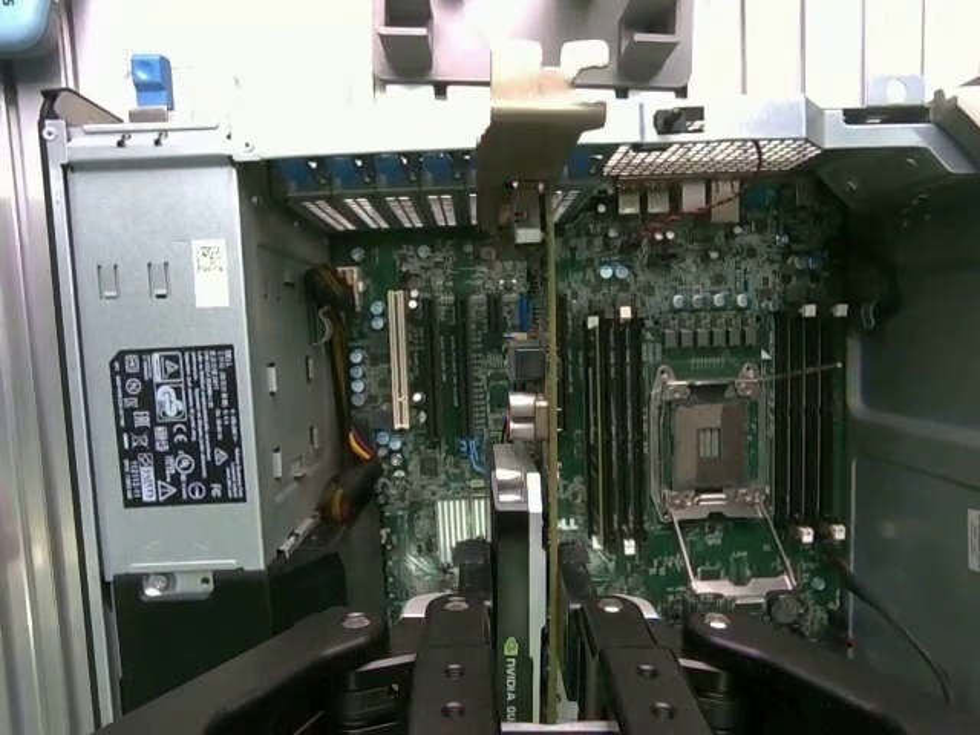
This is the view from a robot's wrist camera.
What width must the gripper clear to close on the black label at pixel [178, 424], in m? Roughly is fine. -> Around 0.05 meters.
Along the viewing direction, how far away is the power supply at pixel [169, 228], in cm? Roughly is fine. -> Around 23 centimeters.
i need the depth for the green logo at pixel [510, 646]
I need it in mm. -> Around 130 millimeters.
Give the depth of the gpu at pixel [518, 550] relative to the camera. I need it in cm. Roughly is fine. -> Around 13 centimeters.
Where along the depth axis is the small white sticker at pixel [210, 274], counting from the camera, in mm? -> Around 236 millimeters.
